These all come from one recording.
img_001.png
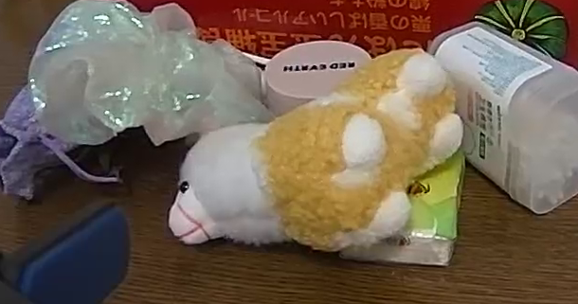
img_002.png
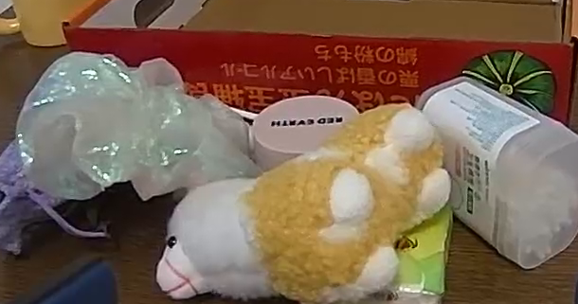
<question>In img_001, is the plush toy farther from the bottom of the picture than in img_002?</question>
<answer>Yes.</answer>
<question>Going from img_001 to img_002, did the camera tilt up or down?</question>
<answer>Up.</answer>
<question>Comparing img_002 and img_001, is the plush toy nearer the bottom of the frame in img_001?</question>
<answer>No.</answer>
